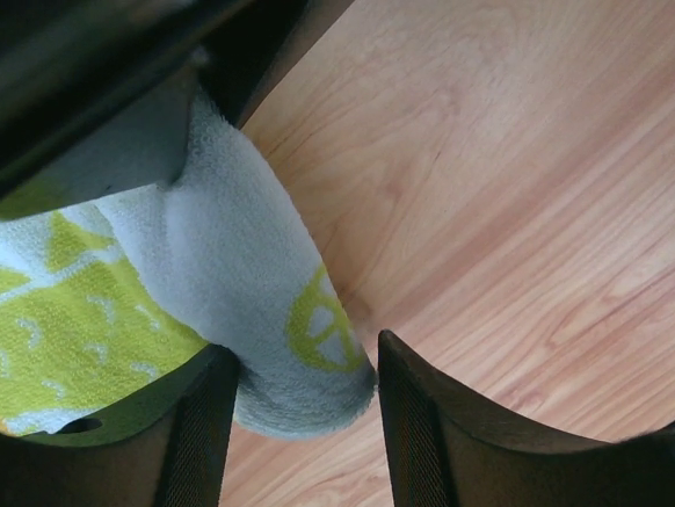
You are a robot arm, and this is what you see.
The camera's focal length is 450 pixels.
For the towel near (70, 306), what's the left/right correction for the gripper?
left by 73 mm

